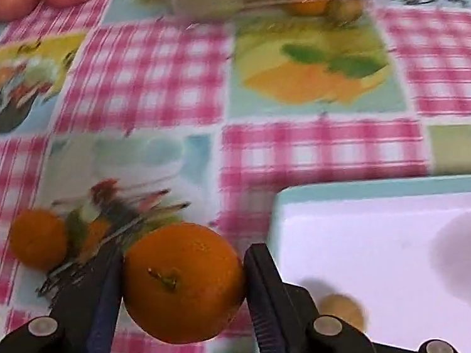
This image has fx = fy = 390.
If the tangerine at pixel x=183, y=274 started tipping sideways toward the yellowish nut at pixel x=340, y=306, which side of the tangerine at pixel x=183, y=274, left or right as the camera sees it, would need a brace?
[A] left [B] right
B
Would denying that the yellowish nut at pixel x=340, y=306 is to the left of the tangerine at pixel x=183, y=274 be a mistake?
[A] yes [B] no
B
